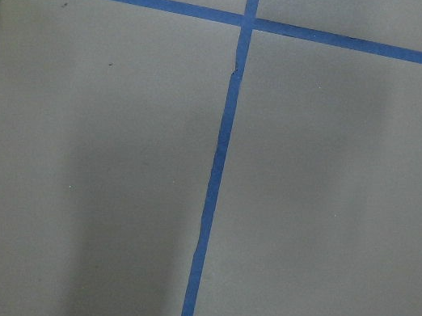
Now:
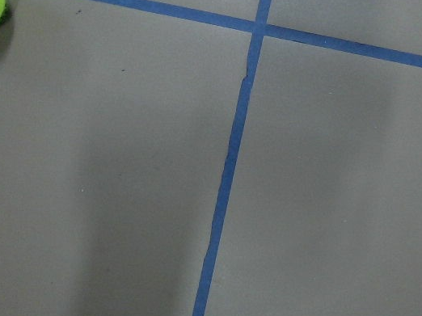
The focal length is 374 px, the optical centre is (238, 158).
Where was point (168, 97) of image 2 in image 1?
[156, 91]
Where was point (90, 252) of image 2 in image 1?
[78, 249]
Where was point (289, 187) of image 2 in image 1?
[279, 182]
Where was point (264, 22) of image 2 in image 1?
[253, 15]
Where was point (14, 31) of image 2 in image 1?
out of view
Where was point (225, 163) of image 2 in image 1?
[215, 158]
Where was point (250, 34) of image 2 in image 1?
[238, 28]
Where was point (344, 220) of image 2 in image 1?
[334, 214]
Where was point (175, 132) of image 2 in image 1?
[164, 127]
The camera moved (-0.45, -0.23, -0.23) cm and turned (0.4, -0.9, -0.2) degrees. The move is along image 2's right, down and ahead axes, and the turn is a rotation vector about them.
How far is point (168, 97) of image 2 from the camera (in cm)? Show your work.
Same point in image 1: (156, 91)
Lens distortion: small
Without the rotation = (156, 91) rotated by (-0.4, 0.9, 0.2) degrees = (162, 94)
Parallax in x = 162 - 168 = -6 px, too small to triangulate
Depth by eye ~ 32.8 cm
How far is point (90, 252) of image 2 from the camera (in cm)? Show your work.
Same point in image 1: (78, 249)
Lens distortion: small
Without the rotation = (78, 249) rotated by (-0.4, 0.9, 0.2) degrees = (84, 251)
Parallax in x = 84 - 90 = -6 px, too small to triangulate
Depth by eye ~ 33.0 cm
